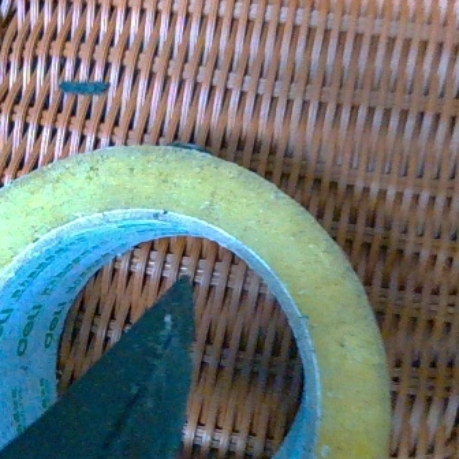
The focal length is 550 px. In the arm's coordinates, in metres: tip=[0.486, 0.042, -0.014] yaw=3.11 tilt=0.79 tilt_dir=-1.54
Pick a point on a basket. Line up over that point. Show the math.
Basket: at (441, 32)
Spot straight below the gripper: (318, 292)
Offset right in the picture ~ 0.041 m
Offset up in the picture ~ 0.085 m
Picture right, in the arm's axes = (cos(yaw), sin(yaw)) = (cos(3.11), sin(3.11)) = (-1.000, 0.032)
Picture up, in the arm's axes = (-sin(yaw), cos(yaw)) = (-0.032, -1.000)
Move = offset right * picture right + offset up * picture up = 0.041 * (-1.000, 0.032) + 0.085 * (-0.032, -1.000) = (-0.044, -0.084) m
New position = tip + move = (0.486, 0.042) + (-0.044, -0.084) = (0.442, -0.042) m
Length of the move = sqrt((-0.044)**2 + (-0.084)**2) = 0.095 m
Lined up to begin with (within 0.02 m)? 0.095 >= 0.02, so no
